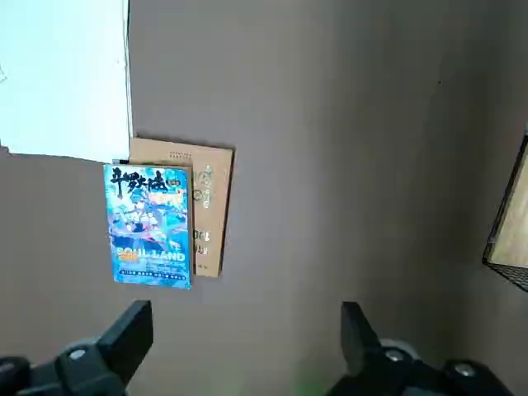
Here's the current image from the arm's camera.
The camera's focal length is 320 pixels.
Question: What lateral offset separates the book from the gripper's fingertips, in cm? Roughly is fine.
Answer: left 19cm

